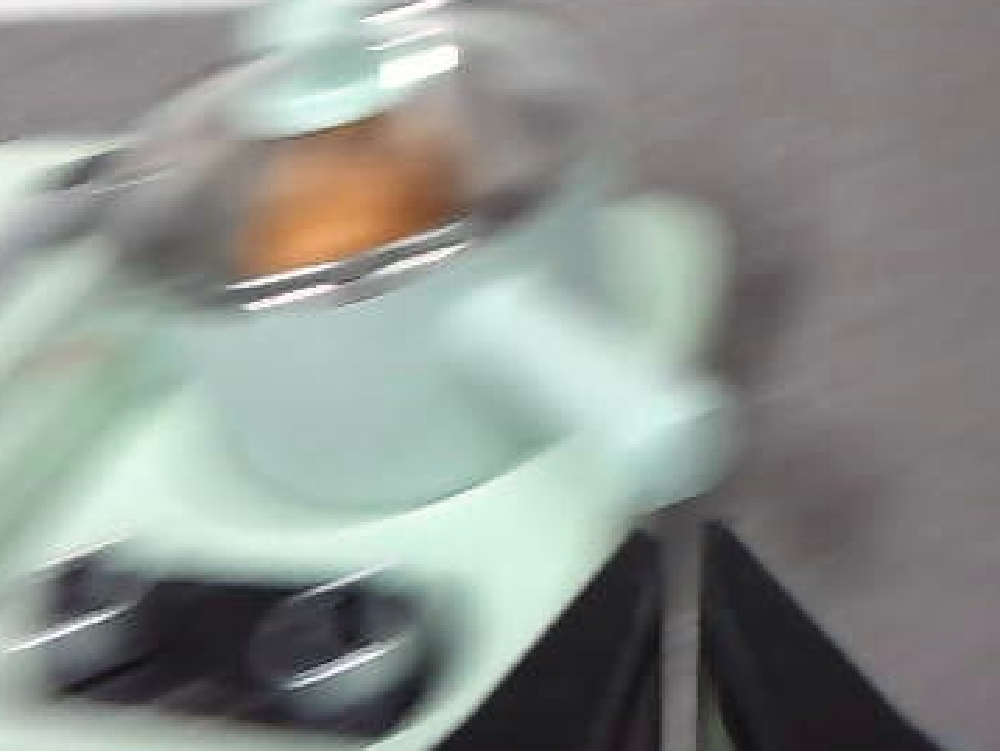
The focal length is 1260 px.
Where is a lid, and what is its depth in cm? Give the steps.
Position in the image: (367, 140)
Edge pixels: (109, 169), (589, 121)
Size in the image = √((589 − 109)² + (169 − 121)²) = 482 px
Real size ≈ 15.0 cm
Distance from the camera = focal length × real size / size in the image = 1260 × 15.0 / 482 = 39.2 cm
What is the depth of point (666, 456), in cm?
30.0
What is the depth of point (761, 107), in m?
0.64
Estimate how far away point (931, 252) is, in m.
0.53
